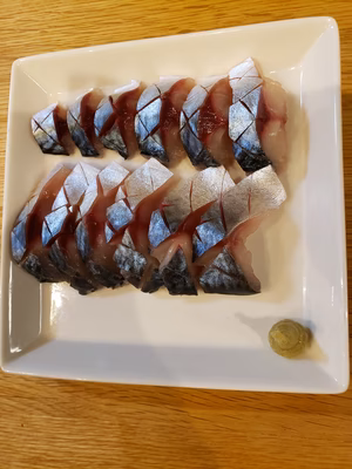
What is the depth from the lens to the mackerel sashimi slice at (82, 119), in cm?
26.2
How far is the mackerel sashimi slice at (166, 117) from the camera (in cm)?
24.8
